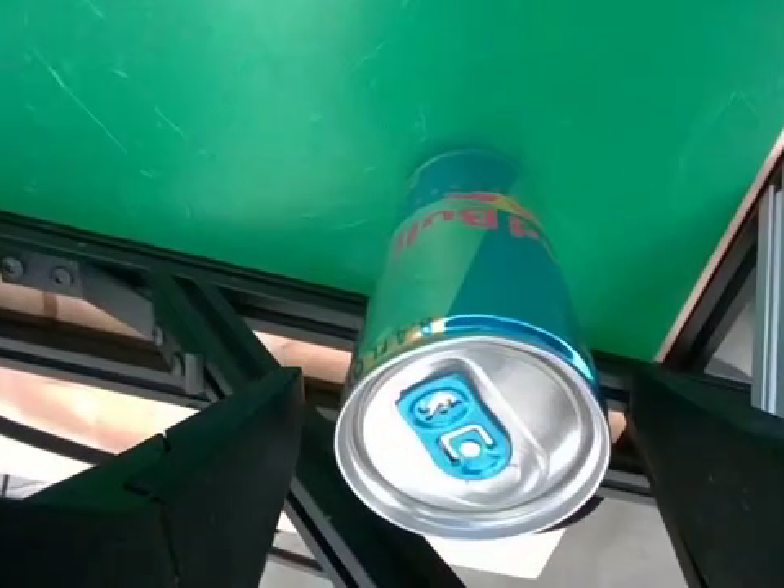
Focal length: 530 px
Identify whether the end effector should move up or down in the wrist image to point at the can.
A: up B: down
B: down
By how much should the gripper move forward to bring its tips level with the can?
1.3 centimetres.
